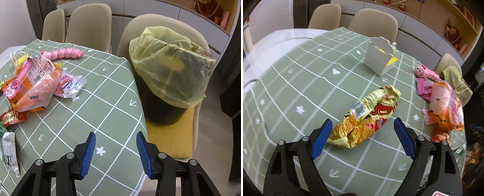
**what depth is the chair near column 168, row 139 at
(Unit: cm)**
36.2 cm

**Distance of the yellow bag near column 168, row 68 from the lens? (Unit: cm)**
20.9 cm

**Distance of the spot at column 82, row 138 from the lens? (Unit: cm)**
15.1 cm

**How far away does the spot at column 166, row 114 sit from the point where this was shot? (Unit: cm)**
32.2 cm

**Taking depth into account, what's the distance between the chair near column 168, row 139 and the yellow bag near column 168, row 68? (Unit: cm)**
27.7 cm

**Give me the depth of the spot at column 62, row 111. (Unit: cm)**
17.6 cm

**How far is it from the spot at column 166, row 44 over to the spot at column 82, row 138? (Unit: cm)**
23.4 cm

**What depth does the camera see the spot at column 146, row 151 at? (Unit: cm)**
8.1 cm

